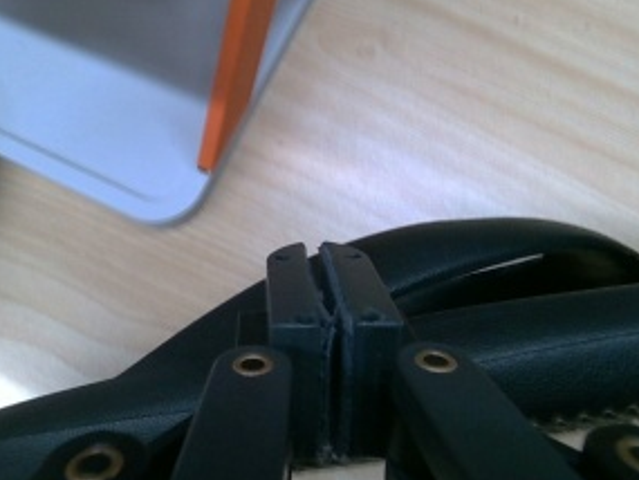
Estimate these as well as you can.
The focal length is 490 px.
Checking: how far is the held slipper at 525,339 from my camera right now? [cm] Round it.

10cm

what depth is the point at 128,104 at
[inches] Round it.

9in

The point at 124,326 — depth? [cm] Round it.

20cm

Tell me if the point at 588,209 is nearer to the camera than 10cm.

No

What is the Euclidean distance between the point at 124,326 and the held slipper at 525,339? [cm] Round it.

16cm

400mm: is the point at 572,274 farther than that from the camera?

No

